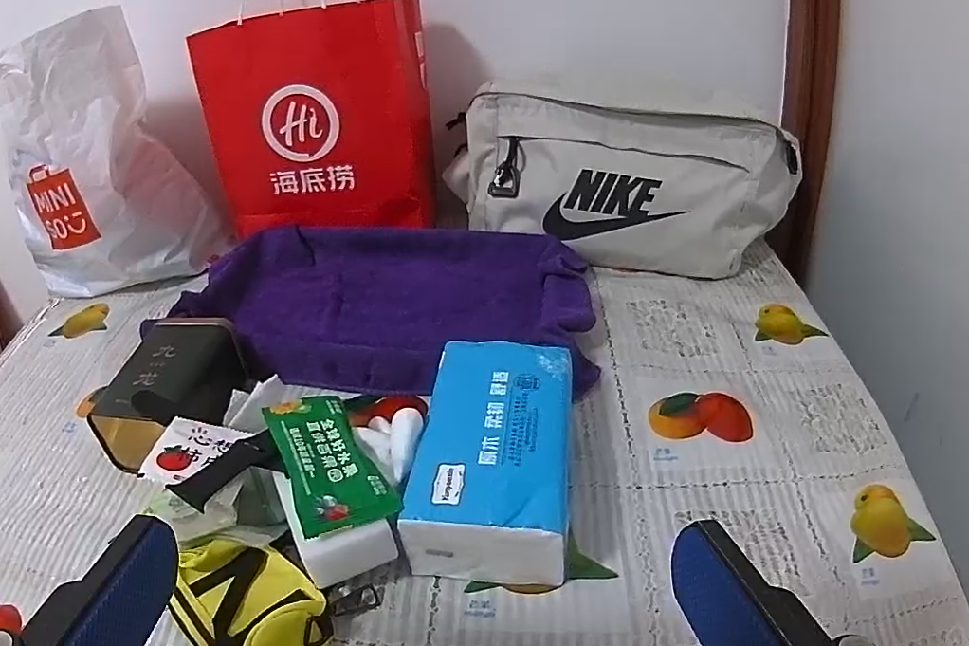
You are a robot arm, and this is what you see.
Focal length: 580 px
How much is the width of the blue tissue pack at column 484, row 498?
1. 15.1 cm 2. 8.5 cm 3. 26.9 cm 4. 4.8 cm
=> 2
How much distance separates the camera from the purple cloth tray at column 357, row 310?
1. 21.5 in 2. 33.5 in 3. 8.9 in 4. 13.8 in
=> 1
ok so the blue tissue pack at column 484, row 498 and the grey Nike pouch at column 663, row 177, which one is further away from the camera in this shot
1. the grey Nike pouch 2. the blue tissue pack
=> 1
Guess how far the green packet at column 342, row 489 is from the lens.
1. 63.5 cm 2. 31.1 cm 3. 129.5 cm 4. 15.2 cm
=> 2
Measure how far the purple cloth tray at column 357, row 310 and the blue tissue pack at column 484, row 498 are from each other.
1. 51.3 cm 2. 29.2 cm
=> 2
